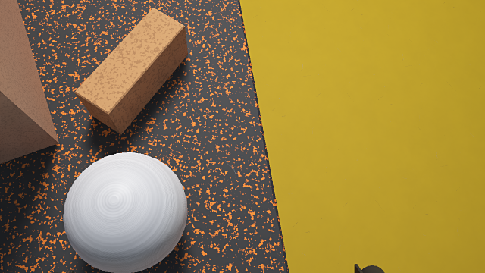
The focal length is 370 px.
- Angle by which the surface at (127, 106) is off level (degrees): 90°
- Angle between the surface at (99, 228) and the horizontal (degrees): 24°
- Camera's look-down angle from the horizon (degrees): 69°
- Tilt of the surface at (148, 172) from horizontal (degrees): 39°
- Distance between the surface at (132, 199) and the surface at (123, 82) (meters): 0.087m
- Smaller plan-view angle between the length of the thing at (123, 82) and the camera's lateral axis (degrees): 58°
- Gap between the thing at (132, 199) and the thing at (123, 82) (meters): 0.028m
